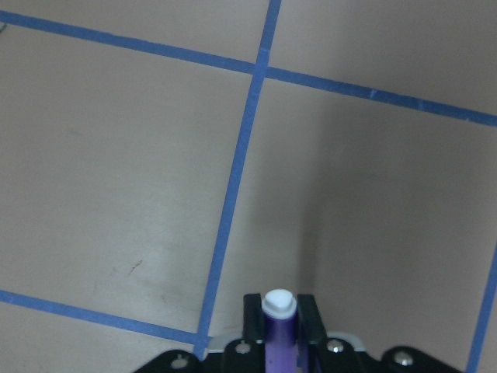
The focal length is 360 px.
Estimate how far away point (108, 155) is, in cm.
31.6
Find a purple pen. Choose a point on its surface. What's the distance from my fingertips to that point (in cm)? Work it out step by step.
Where the fingertips would meet: at (278, 317), depth ≈ 16.0 cm
Purple pen: at (278, 303), depth ≈ 14.6 cm
Forward = object depth - fingertip depth = 14.6 - 16.0 = -1.4 cm
Right of the fingertips ≈ -0.1 cm
Down from the fingertips ≈ -1.1 cm
Total distance = √(forward² + right² + down²) = √((-1.4)² + (-0.1)² + (-1.1)²) = 1.8 cm
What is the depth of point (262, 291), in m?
0.317
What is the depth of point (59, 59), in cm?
31.4
